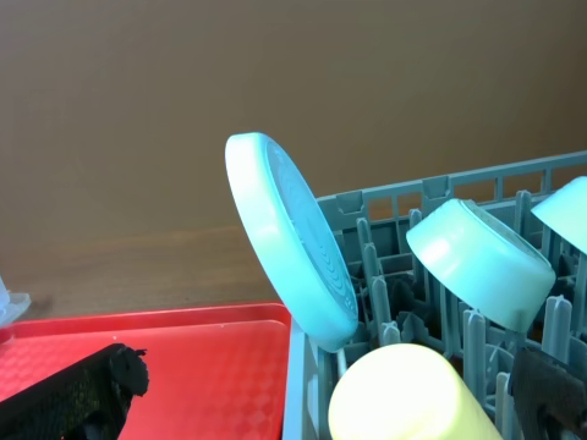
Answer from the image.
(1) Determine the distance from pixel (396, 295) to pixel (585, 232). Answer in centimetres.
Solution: 16.5 centimetres
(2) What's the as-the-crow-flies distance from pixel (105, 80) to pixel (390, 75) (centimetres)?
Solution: 42.0 centimetres
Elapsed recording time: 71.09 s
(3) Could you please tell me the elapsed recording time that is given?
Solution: 71.09 s
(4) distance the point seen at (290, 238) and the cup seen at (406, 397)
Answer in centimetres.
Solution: 8.6 centimetres
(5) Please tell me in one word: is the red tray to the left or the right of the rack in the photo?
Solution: Left
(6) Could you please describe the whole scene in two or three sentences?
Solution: A grey-blue dish rack with upright prongs holds several upside-down cups and a round, pale blue dish-like item standing tilted on its edge. To the left is a red tray on a wooden surface, with a plain brown background behind. Dark gripper fingers are visible at the lower left and lower right edges.
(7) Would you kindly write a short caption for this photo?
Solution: Pastel dishes sit in a dish rack beside a red tray.
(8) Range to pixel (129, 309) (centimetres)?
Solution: 50.6 centimetres
